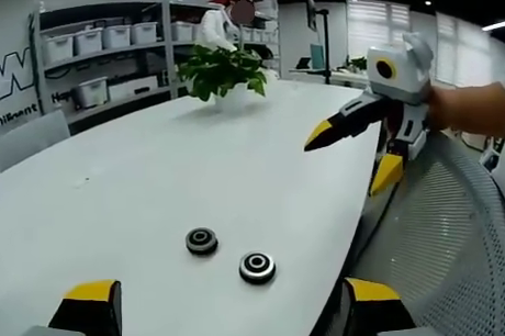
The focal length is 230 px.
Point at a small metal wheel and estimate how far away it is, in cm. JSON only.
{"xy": [257, 269], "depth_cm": 25.8}
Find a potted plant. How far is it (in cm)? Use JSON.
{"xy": [222, 74], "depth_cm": 84.5}
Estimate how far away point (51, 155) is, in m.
0.711
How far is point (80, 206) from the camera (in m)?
0.406
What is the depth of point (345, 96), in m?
1.312
